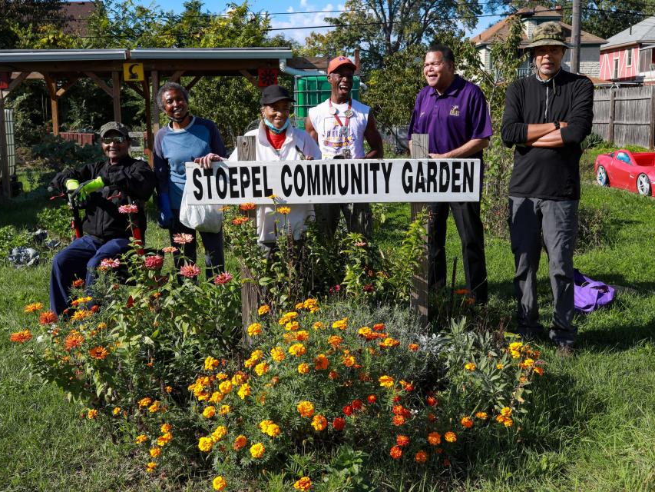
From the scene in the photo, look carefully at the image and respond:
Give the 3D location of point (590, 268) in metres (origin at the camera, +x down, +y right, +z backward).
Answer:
(0.22, 2.55, -6.55)

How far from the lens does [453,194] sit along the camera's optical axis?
3727 millimetres

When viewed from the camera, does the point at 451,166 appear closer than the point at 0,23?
Yes

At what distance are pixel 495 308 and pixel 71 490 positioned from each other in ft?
10.3

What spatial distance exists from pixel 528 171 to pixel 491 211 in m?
3.96

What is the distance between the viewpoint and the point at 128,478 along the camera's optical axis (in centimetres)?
301

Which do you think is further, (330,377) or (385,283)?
(385,283)

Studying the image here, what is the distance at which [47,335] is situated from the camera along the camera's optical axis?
10.7 feet

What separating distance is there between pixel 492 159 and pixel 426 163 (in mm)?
4538

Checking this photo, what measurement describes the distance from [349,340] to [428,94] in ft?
7.75

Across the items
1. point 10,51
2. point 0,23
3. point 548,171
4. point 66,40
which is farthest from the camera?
point 0,23

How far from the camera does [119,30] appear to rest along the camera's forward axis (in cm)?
2672

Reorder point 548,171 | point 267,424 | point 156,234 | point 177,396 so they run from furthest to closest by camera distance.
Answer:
point 156,234
point 548,171
point 177,396
point 267,424

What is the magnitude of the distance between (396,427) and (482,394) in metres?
0.54

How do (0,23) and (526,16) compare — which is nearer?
(526,16)

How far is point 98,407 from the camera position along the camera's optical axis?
3352 mm

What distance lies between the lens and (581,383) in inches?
147

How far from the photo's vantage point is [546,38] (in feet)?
13.4

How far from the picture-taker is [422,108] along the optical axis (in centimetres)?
484

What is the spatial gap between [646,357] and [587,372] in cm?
57

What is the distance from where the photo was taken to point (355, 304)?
12.0 feet

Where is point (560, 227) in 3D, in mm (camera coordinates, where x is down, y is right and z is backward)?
(-117, 1444, -4184)

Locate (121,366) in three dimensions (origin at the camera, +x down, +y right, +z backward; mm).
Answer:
(566, -970, -3178)
